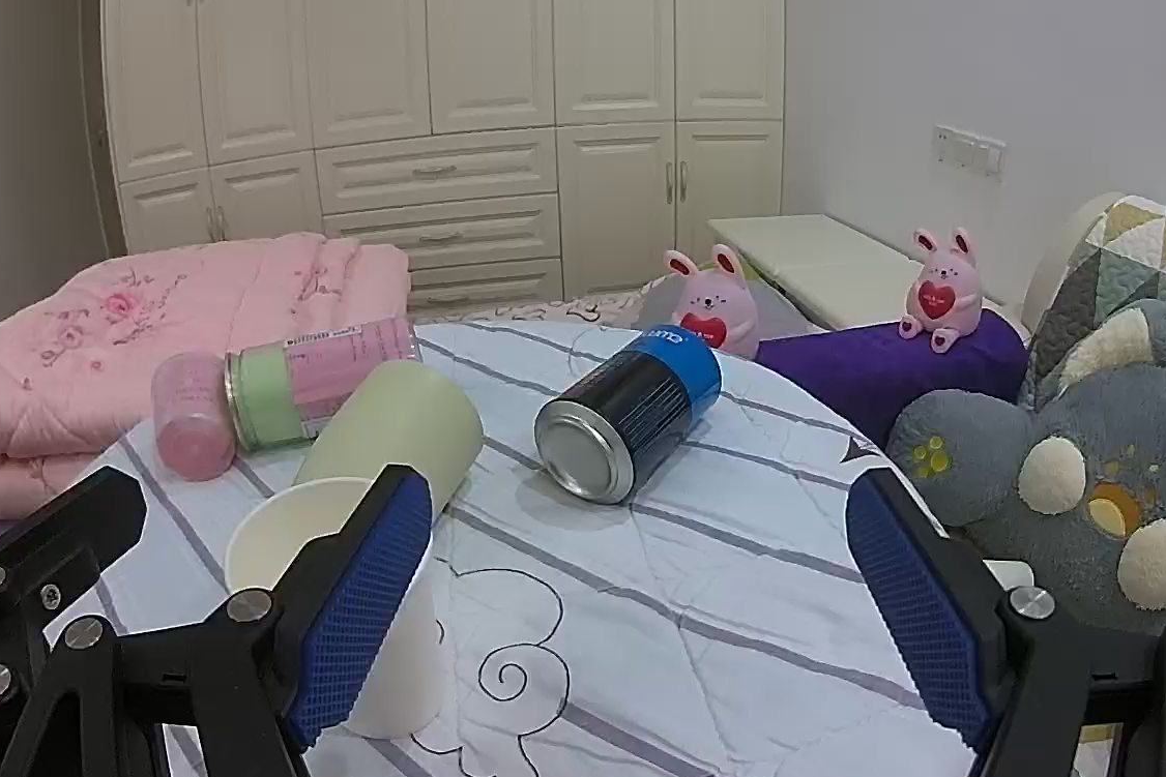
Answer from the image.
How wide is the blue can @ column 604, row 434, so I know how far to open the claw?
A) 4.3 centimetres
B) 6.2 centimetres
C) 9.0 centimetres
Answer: B)
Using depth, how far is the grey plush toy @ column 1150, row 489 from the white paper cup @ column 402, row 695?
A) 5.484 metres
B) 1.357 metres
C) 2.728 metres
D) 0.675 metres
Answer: D)
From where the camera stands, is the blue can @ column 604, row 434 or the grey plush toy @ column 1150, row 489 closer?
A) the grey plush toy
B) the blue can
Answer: B)
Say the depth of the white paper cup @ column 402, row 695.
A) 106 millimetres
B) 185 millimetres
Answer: B)
